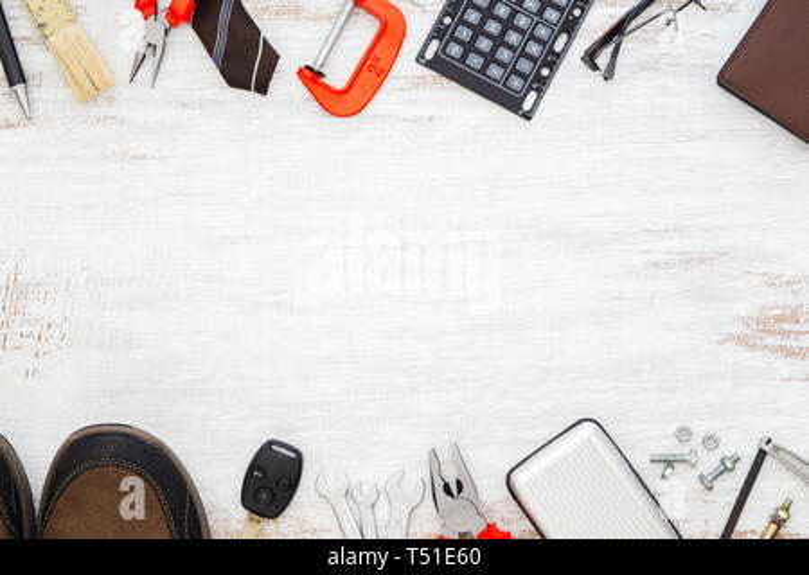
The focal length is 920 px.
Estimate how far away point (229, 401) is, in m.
0.606
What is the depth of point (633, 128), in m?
0.611
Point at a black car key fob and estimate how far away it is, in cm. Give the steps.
Location: (270, 482)
Edges: (247, 536), (288, 444)
Size in the image = √((288 − 247)² + (536 − 444)²) = 101 px
Real size ≈ 6.5 cm
Depth = focal length × real size ÷ size in the image = 920 × 6.5 ÷ 101 = 59.2 cm
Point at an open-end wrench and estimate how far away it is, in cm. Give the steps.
Location: (338, 500)
Edges: (326, 473), (355, 538)
Size in the image = √((355 − 326)² + (538 − 473)²) = 71 px
Real size ≈ 4.6 cm
Depth = focal length × real size ÷ size in the image = 920 × 4.6 ÷ 71 = 59.6 cm
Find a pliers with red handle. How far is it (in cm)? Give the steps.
Location: (461, 502)
Edges: (430, 450), (480, 538)
Size in the image = √((480 − 430)² + (538 − 450)²) = 101 px
Real size ≈ 6.5 cm
Depth = focal length × real size ÷ size in the image = 920 × 6.5 ÷ 101 = 59.2 cm
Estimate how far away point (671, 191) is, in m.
0.610
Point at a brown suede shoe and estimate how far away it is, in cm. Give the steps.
Location: (119, 489)
Edges: (45, 480), (200, 500)
Size in the image = √((200 − 45)² + (500 − 480)²) = 156 px
Real size ≈ 10.5 cm
Depth = focal length × real size ÷ size in the image = 920 × 10.5 ÷ 156 = 61.9 cm
